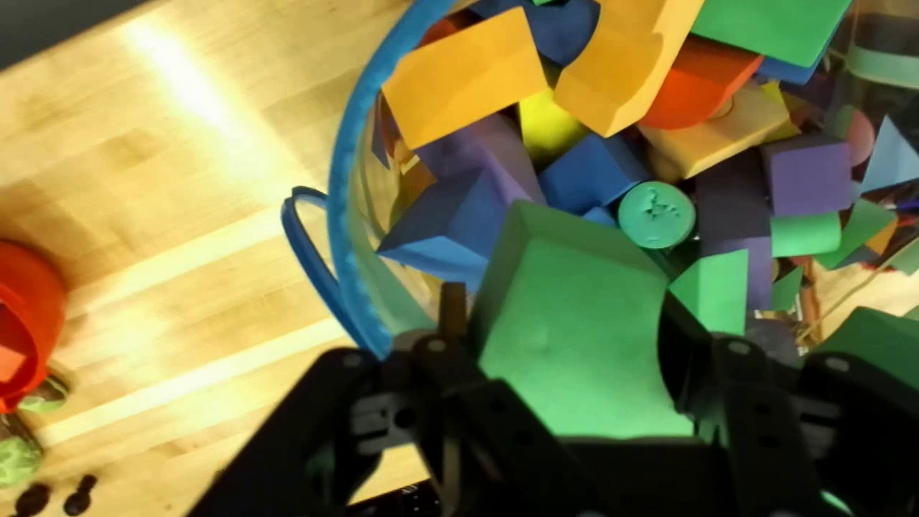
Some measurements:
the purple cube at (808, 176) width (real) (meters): 0.042
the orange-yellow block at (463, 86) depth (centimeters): 23.0
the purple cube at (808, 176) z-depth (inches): 10.9
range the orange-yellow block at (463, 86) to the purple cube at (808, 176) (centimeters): 19.0
